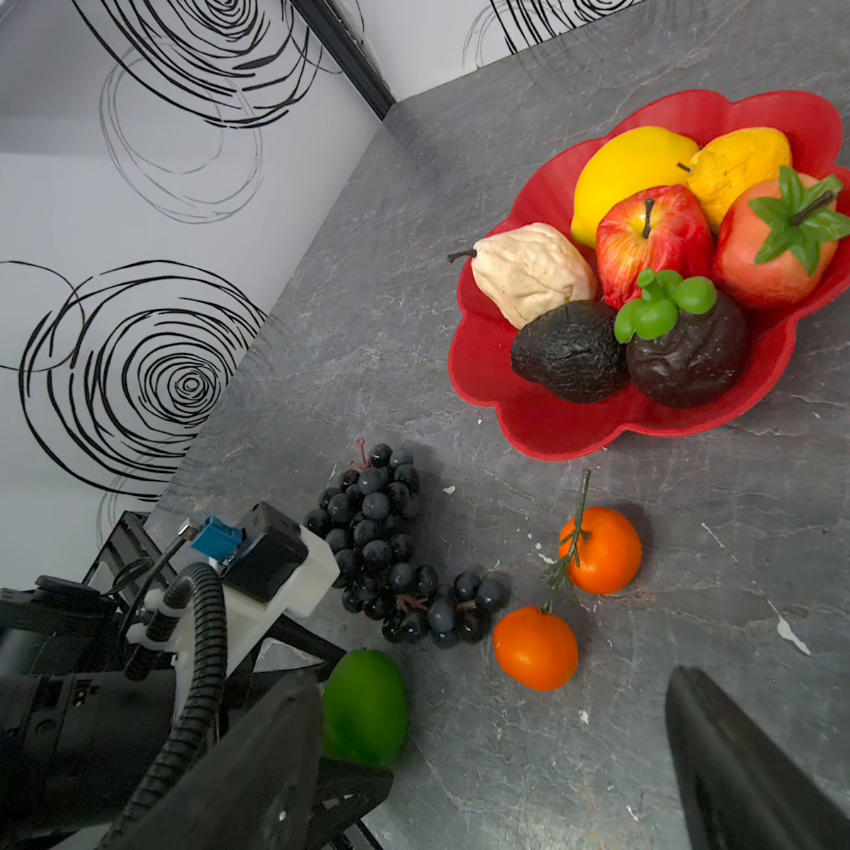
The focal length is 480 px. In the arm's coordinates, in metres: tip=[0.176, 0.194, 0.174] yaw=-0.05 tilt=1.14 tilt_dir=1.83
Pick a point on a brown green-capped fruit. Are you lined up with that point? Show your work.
Brown green-capped fruit: pixel (673, 293)
Where the gripper would land if it went straight down: (696, 725)
Offset right in the picture ~ 0.046 m, after correcting for the viewing angle (in raw pixels, the point is left of the landing spot)
Offset up in the picture ~ 0.166 m
Picture right, in the arm's axes = (cos(yaw), sin(yaw)) = (cos(-0.05), sin(-0.05)) = (0.999, -0.050)
Picture up, in the arm's axes = (-sin(yaw), cos(yaw)) = (0.050, 0.999)
Move = offset right * picture right + offset up * picture up = 0.046 * (0.999, -0.050) + 0.166 * (0.050, 0.999) = (0.054, 0.164) m
Goal = tip + move = (0.176, 0.194) + (0.054, 0.164) = (0.230, 0.358) m
Distance to move = sqrt(0.054**2 + 0.164**2) = 0.173 m
Lined up (within 0.02 m)? 0.173 >= 0.02, so no
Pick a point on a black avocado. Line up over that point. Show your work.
Black avocado: pixel (565, 349)
Where the gripper would land if it went straight down: (696, 725)
Offset right in the picture ~ -0.019 m
Offset up in the picture ~ 0.174 m
Picture right, in the arm's axes = (cos(yaw), sin(yaw)) = (cos(-0.05), sin(-0.05)) = (0.999, -0.050)
Picture up, in the arm's axes = (-sin(yaw), cos(yaw)) = (0.050, 0.999)
Move = offset right * picture right + offset up * picture up = -0.019 * (0.999, -0.050) + 0.174 * (0.050, 0.999) = (-0.010, 0.175) m
Goal = tip + move = (0.176, 0.194) + (-0.010, 0.175) = (0.166, 0.369) m
Distance to move = sqrt((-0.010)**2 + 0.175**2) = 0.175 m
Lined up to begin with (within 0.02 m)? 0.175 >= 0.02, so no
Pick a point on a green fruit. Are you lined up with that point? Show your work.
Green fruit: pixel (362, 698)
Where the gripper would land if it went straight down: (696, 725)
Offset right in the picture ~ -0.167 m
Offset up in the picture ~ 0.017 m
Picture right, in the arm's axes = (cos(yaw), sin(yaw)) = (cos(-0.05), sin(-0.05)) = (0.999, -0.050)
Picture up, in the arm's axes = (-sin(yaw), cos(yaw)) = (0.050, 0.999)
Move = offset right * picture right + offset up * picture up = -0.167 * (0.999, -0.050) + 0.017 * (0.050, 0.999) = (-0.166, 0.025) m
Goal = tip + move = (0.176, 0.194) + (-0.166, 0.025) = (0.010, 0.219) m
Distance to move = sqrt((-0.166)**2 + 0.025**2) = 0.168 m
Lined up (within 0.02 m)? 0.168 >= 0.02, so no
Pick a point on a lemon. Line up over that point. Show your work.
Lemon: pixel (641, 161)
Where the gripper would land if it went straight down: (696, 725)
Offset right in the picture ~ 0.049 m, after correcting for the viewing angle (in raw pixels, the point is left of the landing spot)
Offset up in the picture ~ 0.279 m
Picture right, in the arm's axes = (cos(yaw), sin(yaw)) = (cos(-0.05), sin(-0.05)) = (0.999, -0.050)
Picture up, in the arm's axes = (-sin(yaw), cos(yaw)) = (0.050, 0.999)
Move = offset right * picture right + offset up * picture up = 0.049 * (0.999, -0.050) + 0.279 * (0.050, 0.999) = (0.063, 0.276) m
Goal = tip + move = (0.176, 0.194) + (0.063, 0.276) = (0.239, 0.470) m
Distance to move = sqrt(0.063**2 + 0.276**2) = 0.283 m
Lined up to begin with (within 0.02 m)? 0.283 >= 0.02, so no
